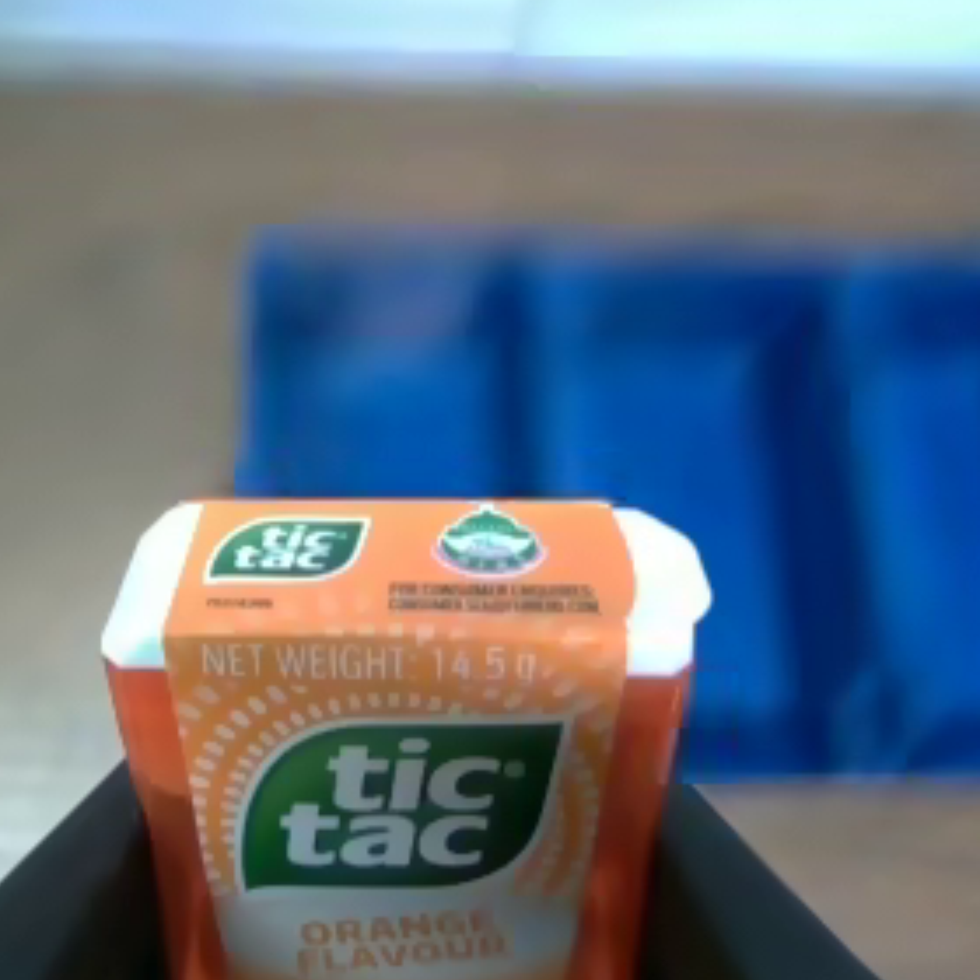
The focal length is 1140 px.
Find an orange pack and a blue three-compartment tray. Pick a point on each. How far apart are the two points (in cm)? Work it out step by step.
Orange pack: at (397, 666), depth: about 6.8 cm
Blue three-compartment tray: at (873, 411), depth: about 35.8 cm
Difference across the image: about 15.6 cm
Depth difference = 35.8 - 6.8 = 29.0 cm
Distance = sqrt(difference across the image^2 + depth difference^2) = sqrt(15.6^2 + 29.0^2) = 32.9 cm
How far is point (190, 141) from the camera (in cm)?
46.4
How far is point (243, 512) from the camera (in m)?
0.078
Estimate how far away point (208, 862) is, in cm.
7.6
